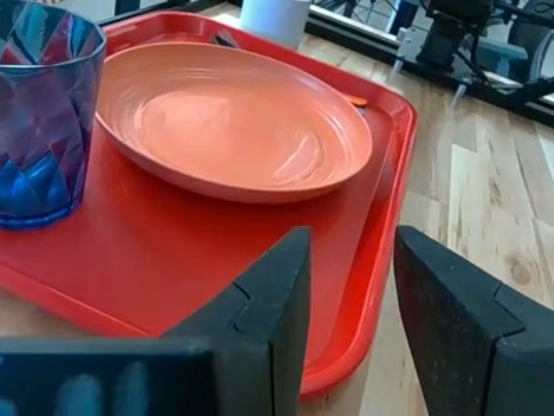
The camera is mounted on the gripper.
end effector aim correction toward the small faceted tumbler at <4, 54> ... Left by 19 centimeters, up by 3 centimeters
fingertips to the small faceted tumbler at <4, 54> along approach axis ... 17 centimeters
